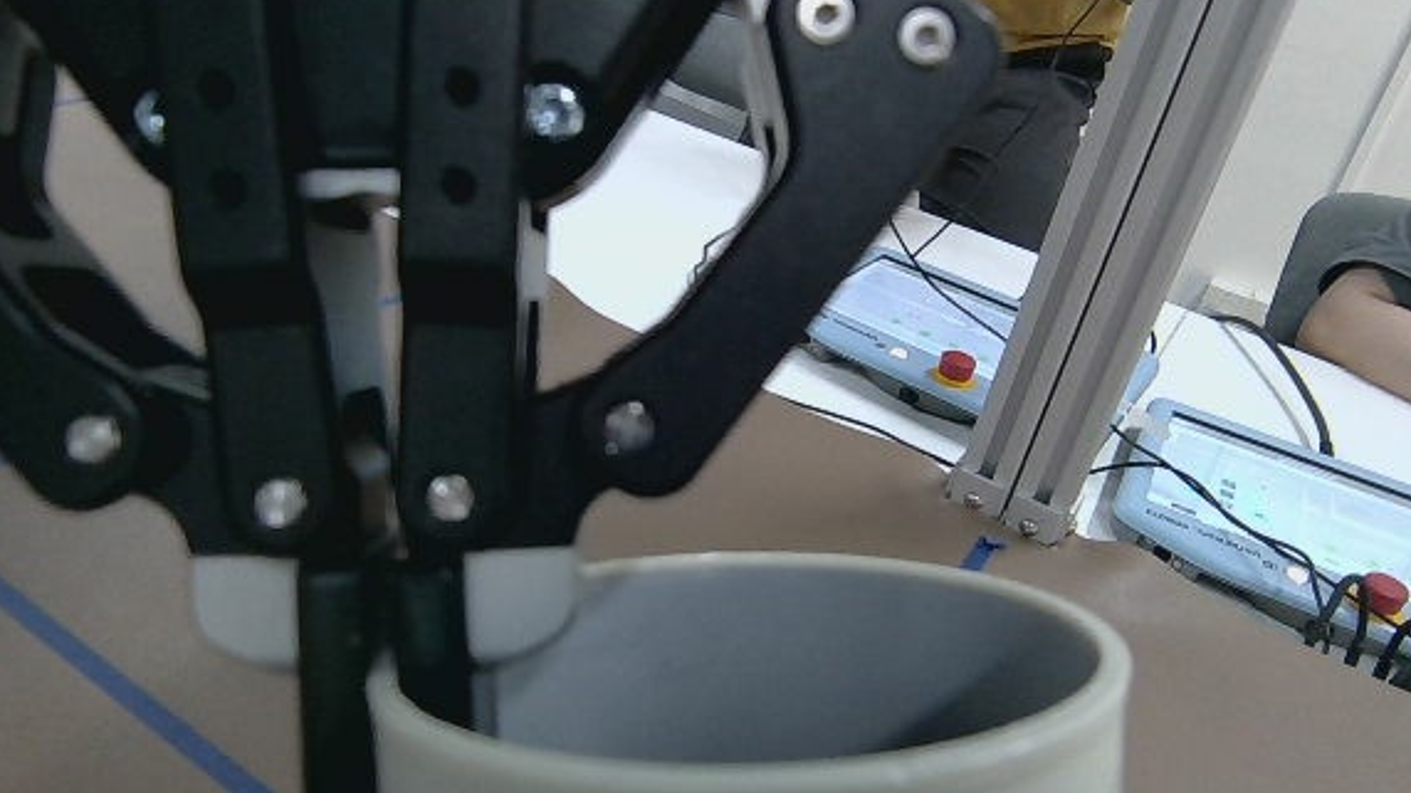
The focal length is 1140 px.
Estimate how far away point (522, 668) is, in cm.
13.5
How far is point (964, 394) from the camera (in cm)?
91.8
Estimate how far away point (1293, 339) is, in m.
1.28
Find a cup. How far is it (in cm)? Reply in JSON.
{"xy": [777, 772], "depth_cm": 9.2}
